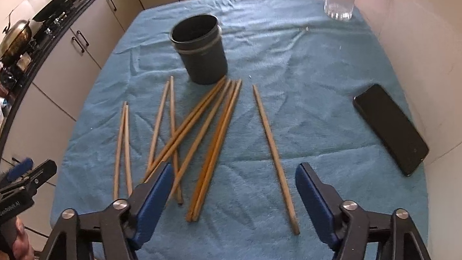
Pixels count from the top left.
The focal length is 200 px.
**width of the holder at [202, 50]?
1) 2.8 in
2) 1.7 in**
1)

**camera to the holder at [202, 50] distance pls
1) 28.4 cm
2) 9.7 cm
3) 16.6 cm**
1)

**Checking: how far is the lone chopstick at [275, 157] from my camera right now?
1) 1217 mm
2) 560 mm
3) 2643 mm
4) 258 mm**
4)

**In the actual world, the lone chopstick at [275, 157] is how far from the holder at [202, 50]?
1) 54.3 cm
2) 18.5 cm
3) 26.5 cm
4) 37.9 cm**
2)

